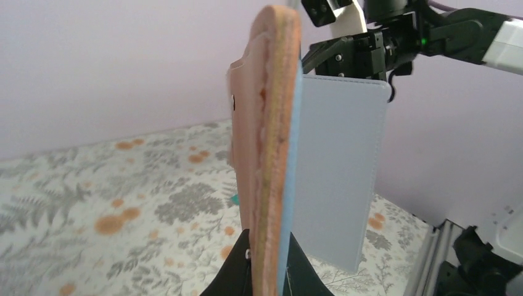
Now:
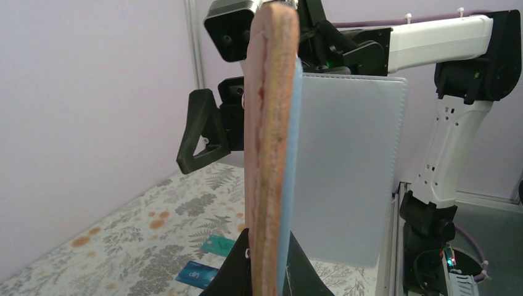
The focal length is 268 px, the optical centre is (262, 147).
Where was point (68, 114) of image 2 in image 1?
[156, 20]
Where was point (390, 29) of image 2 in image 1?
moved
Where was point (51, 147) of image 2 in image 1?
[131, 45]
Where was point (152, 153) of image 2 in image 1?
[211, 91]
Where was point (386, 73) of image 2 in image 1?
moved
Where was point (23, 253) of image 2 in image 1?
[74, 134]
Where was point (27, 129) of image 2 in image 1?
[118, 19]
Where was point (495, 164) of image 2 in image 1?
out of view
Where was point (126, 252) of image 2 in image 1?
[161, 172]
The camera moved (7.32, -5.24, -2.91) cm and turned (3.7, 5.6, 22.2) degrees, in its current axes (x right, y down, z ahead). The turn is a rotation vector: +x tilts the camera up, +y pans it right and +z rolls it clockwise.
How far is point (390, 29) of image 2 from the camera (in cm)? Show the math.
Match in image 1: it moved, so can't triangulate
Estimated depth ≈ 29.5 cm
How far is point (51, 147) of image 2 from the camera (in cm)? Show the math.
Match in image 1: (131, 45)
Lens distortion: small
With the camera's turn undone = (131, 45) rotated by (-3.7, -5.6, -22.2) degrees = (72, 123)
Shift in y = 123 - 147 = -24 px
Pixels from centre = 123 - 147 = -24 px
Depth = (focal length * move down - pixels from centre * move ahead) / shift = (268 * (-5.24) - (-24) * (-2.91)) / (-24) = (-1404.32 - 69.84) / (-24) = -1474.16 / (-24) = 61.4 cm
